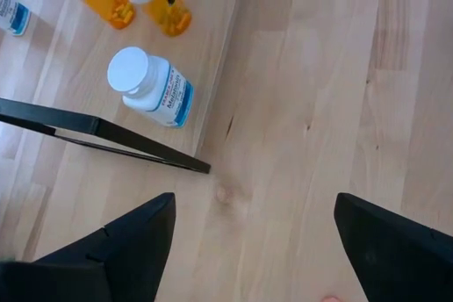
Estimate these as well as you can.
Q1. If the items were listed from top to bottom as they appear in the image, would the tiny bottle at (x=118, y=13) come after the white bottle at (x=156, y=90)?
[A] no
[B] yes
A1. [A] no

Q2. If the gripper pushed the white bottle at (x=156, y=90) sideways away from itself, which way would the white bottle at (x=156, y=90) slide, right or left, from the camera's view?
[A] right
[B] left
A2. [B] left

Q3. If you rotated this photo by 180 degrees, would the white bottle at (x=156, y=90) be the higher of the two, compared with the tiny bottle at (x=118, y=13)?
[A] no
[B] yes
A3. [B] yes

